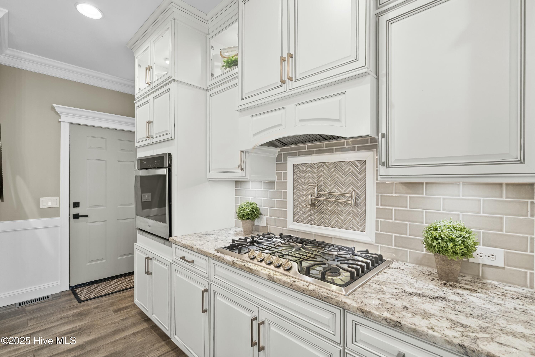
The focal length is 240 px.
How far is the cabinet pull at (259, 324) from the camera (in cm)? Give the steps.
Edge pixels: (261, 320), (261, 351)
Real span ~ 15.4 cm
Span in the image = 351 - 320 = 31 px
Depth = focal length * real span / span in the image = 240 * 15.4 / 31 = 119.2 cm
